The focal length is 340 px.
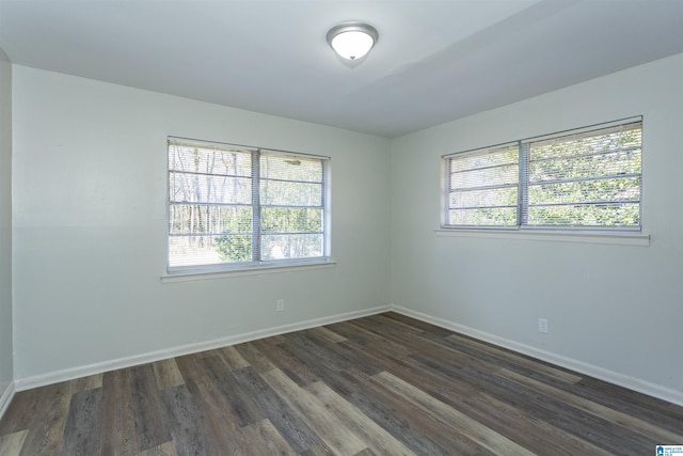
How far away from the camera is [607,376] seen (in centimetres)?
277

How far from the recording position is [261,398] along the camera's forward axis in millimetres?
2496

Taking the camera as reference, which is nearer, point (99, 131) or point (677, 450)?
point (677, 450)

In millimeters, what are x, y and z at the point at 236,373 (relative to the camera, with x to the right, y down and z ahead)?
(-902, 1246, 2908)

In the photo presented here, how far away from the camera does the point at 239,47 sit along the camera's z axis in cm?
232

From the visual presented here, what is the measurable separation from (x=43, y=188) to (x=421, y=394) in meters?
3.37

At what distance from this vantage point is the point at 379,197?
4758 mm

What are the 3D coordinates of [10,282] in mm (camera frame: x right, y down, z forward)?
(-2491, 409, 2547)

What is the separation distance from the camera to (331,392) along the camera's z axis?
2.59m

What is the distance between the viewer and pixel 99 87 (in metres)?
2.89

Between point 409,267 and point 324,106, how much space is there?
93.9 inches

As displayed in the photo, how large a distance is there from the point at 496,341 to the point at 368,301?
1.70 m

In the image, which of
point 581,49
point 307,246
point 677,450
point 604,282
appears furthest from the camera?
point 307,246

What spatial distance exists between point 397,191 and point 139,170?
313cm

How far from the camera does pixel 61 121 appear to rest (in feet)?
9.03

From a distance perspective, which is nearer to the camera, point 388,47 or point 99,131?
point 388,47

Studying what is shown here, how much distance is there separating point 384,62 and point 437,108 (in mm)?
1228

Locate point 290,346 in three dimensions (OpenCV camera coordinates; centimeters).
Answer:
(-53, 123, 352)

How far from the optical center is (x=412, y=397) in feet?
8.25

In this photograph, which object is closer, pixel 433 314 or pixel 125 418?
pixel 125 418

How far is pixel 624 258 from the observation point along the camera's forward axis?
2.69m

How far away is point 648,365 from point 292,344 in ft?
9.91

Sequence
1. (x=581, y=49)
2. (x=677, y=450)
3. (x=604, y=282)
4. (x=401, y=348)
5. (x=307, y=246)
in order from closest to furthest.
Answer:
(x=677, y=450), (x=581, y=49), (x=604, y=282), (x=401, y=348), (x=307, y=246)
